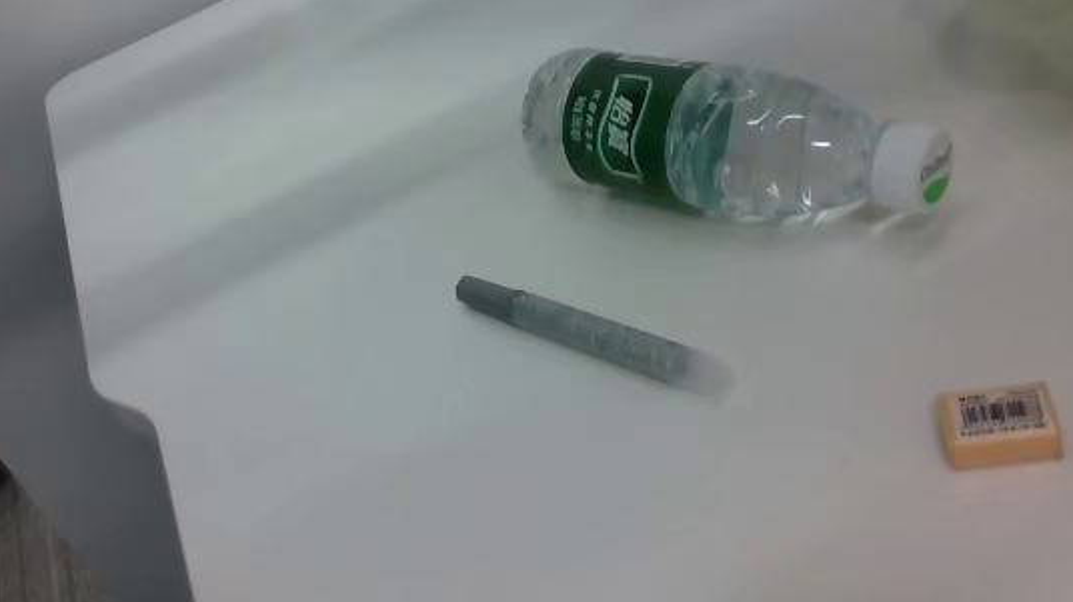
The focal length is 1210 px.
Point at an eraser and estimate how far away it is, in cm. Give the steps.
Location: (1001, 423)
Edge pixels: (995, 388), (1004, 466)
Size in pixels = √((1004 - 995)² + (466 - 388)²) = 79 px
Real size ≈ 2.4 cm
Distance from the camera = focal length · real size / size in pixels = 1210 · 2.4 / 79 = 36.8 cm
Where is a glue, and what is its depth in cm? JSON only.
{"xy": [593, 333], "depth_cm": 45.9}
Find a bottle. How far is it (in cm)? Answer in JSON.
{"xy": [723, 137], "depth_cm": 46.6}
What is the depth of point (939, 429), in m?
0.384
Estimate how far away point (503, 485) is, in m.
0.426
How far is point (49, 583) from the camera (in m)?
1.697
